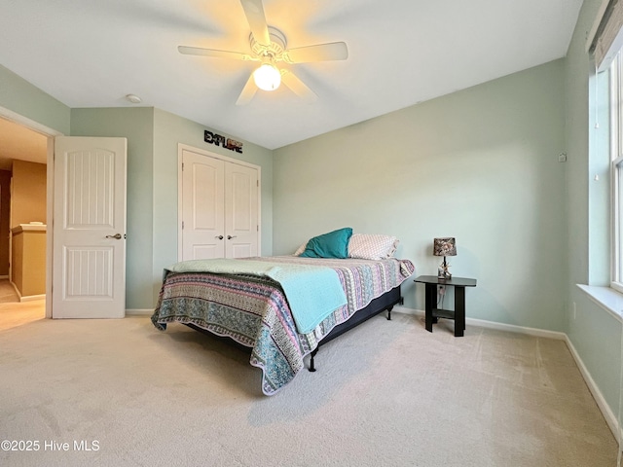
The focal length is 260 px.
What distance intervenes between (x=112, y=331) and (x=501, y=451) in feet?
10.3

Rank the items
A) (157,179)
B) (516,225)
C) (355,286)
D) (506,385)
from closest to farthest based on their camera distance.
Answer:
1. (506,385)
2. (355,286)
3. (516,225)
4. (157,179)

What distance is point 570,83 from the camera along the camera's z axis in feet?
7.23

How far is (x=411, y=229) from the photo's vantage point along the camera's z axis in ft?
10.6

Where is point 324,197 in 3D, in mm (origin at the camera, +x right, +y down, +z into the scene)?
(199, -553, 3979)

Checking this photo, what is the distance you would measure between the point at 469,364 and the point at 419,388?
22.8 inches

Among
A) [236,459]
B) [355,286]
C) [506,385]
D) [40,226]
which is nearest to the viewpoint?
[236,459]

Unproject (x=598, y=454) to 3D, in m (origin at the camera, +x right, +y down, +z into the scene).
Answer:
(1.20, 0.93, 1.10)

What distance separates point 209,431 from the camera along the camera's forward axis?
123 centimetres

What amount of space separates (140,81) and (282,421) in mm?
3207

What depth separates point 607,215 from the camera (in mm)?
1713

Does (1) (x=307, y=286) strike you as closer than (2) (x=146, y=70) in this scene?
Yes

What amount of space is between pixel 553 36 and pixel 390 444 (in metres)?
3.18

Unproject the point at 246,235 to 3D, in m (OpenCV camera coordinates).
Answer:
(-1.04, 0.04, 4.22)

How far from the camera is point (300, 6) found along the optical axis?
1.80 metres

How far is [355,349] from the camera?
7.14 ft

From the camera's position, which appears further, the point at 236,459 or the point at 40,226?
the point at 40,226

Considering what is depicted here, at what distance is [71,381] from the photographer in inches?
64.9

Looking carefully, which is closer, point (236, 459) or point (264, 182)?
point (236, 459)

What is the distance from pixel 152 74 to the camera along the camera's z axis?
8.27ft

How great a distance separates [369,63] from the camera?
238 cm

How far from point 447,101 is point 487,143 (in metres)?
0.68

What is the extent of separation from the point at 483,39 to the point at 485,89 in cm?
77
